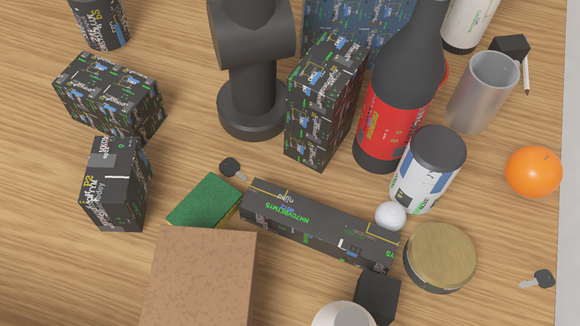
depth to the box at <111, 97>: 0.620 m
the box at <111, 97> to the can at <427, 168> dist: 0.403 m
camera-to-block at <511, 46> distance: 0.751 m
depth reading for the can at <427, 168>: 0.539 m
